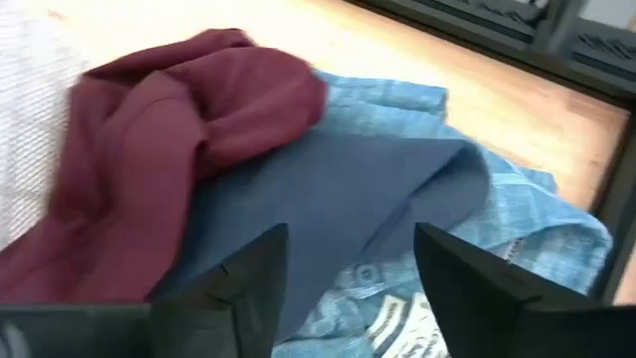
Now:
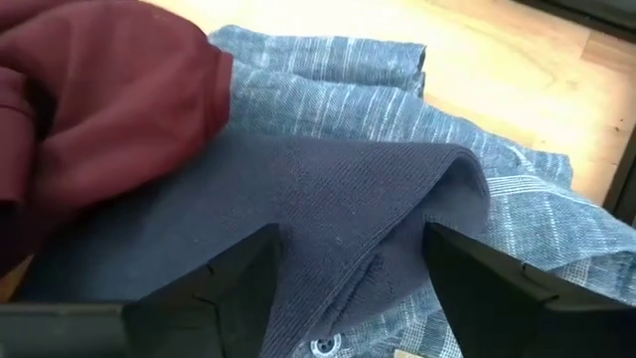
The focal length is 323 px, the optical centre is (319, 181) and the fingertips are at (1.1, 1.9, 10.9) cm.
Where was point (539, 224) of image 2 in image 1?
[523, 204]
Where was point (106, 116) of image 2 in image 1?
[251, 110]
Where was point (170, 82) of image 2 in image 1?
[289, 93]
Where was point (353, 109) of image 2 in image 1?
[396, 122]
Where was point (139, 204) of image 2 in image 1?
[252, 170]
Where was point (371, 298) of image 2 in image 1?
[401, 240]
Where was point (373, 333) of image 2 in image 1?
[400, 273]
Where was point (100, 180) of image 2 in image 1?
[241, 147]
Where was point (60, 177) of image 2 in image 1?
[219, 143]
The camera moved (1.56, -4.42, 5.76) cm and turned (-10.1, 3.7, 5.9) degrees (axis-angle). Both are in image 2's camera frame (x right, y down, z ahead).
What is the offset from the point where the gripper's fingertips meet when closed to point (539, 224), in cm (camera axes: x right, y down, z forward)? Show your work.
Same point in image 1: (523, 204)
Lens distortion: small
Corrected for the turn = (523, 204) rotated by (10.1, -3.7, -5.9) degrees = (495, 128)
Disparity in y = 128 - 224 = -96 px
Pixels from centre = 128 - 181 = -53 px
Depth = (focal length · move down - pixels from centre · move ahead) / disparity = (323 · (-4.42) - (-53) · 5.76) / (-96) = (-1427.66 - (-305.28)) / (-96) = -1122.38 / (-96) = 11.7 cm
Right of the camera = (x - centre x) · depth / focal length = (539 - 319) · 11.7 / 323 = 8.0 cm
Down from the camera = (y - centre y) · depth / focal length = (224 - 181) · 11.7 / 323 = 1.6 cm
Offset = (right, down, depth) - fingertips = (8.0, 1.6, 11.7) - (1.1, 1.9, 10.9) = (6.9, -0.3, 0.8) cm
Between the fingers? no
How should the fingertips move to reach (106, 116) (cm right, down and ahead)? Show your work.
Same point in image 1: (251, 110)
Lens distortion: small
Corrected for the turn = (251, 110) rotated by (10.1, -3.7, -5.9) degrees = (214, 55)
Disparity in x = 214 - 106 = 108 px
Pixels from centre = 214 - 319 = -105 px
Depth = (focal length · move right - pixels from centre · move ahead) / disparity = (323 · 1.56 - (-105) · 5.76) / 108 = (503.88 - (-604.8)) / 108 = 1108.68 / 108 = 10.3 cm
Right of the camera = (x - centre x) · depth / focal length = (106 - 319) · 10.3 / 323 = -6.8 cm
Down from the camera = (y - centre y) · depth / focal length = (116 - 181) · 10.3 / 323 = -2.1 cm
Offset = (right, down, depth) - fingertips = (-6.8, -2.1, 10.3) - (1.1, 1.9, 10.9) = (-7.9, -4.0, -0.6) cm
Between the fingers? no
